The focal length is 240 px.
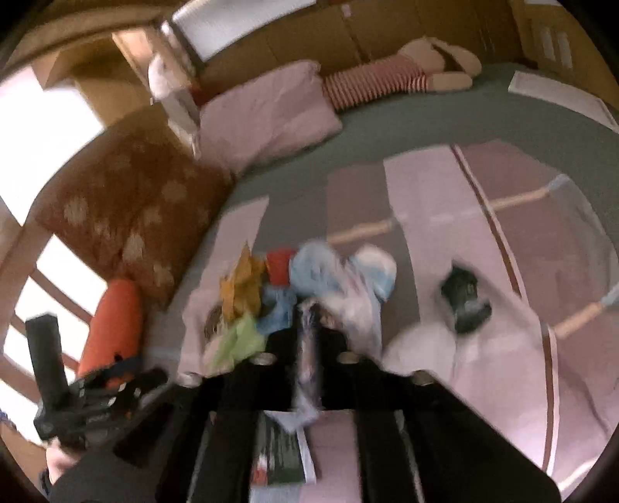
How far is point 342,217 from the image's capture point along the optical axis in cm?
39.8

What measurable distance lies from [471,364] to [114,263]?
684 millimetres

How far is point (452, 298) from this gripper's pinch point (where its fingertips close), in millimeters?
142

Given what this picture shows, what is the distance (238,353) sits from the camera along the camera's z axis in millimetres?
250

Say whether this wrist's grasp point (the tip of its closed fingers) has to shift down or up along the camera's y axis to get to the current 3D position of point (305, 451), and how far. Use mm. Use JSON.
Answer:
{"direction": "down", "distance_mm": 174}

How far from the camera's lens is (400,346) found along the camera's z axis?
0.178m

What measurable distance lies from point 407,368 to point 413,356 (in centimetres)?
1.1

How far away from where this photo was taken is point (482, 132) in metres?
0.376

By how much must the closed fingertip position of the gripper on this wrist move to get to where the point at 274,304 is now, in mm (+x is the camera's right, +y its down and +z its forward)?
(-44, 32, 180)

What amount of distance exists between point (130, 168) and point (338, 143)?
57.5 cm

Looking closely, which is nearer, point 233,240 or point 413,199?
point 413,199

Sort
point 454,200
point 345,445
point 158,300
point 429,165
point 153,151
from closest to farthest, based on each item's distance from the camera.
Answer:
point 345,445 < point 454,200 < point 429,165 < point 158,300 < point 153,151

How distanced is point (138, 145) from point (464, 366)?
0.862 metres

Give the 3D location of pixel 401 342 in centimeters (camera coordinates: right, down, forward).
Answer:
(8.0, 7.6, 18.0)

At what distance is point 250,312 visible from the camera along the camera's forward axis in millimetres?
296

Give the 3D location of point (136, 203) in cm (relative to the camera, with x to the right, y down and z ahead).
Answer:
(-41.9, -11.9, 47.2)

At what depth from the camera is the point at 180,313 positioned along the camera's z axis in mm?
433

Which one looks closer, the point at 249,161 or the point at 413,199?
the point at 413,199

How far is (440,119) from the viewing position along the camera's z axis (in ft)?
1.552

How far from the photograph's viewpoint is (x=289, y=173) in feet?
1.965

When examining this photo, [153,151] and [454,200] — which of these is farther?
[153,151]

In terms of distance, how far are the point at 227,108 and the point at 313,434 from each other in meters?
0.966

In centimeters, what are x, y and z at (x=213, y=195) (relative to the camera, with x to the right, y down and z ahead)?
(-25.7, -15.8, 61.6)

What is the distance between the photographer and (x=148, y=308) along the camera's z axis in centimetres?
49.7

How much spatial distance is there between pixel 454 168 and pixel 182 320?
23.16 inches

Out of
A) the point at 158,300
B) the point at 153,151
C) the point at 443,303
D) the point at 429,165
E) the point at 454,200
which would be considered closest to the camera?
the point at 443,303

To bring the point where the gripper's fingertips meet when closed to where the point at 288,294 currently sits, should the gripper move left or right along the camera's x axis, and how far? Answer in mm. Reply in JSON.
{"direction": "left", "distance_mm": 25}
